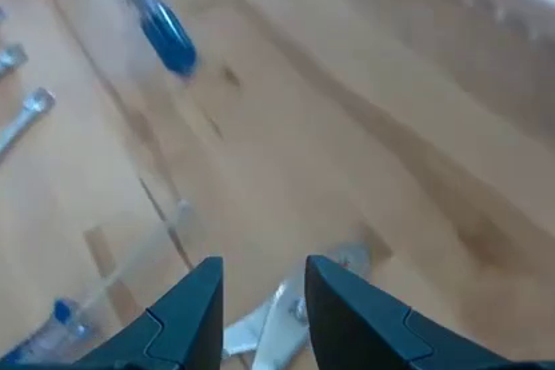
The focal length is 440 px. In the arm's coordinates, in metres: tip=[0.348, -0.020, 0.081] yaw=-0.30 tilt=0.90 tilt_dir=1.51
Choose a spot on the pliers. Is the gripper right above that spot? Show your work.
Pliers: pixel (275, 338)
Going straight down, the gripper lands at: (328, 347)
Offset right in the image ~ -0.022 m
Offset up in the image ~ 0.004 m
Image right, in the arm's axes = (cos(yaw), sin(yaw)) = (cos(-0.30), sin(-0.30)) = (0.955, -0.296)
Image up, in the arm's axes = (-sin(yaw), cos(yaw)) = (0.296, 0.955)
Move = offset right * image right + offset up * image up = -0.022 * (0.955, -0.296) + 0.004 * (0.296, 0.955) = (-0.020, 0.010) m
Target = tip + move = (0.348, -0.020) + (-0.020, 0.010) = (0.328, -0.010) m
Distance to move = sqrt((-0.020)**2 + 0.010**2) = 0.022 m
Lined up (within 0.02 m)? 0.022 >= 0.02, so no
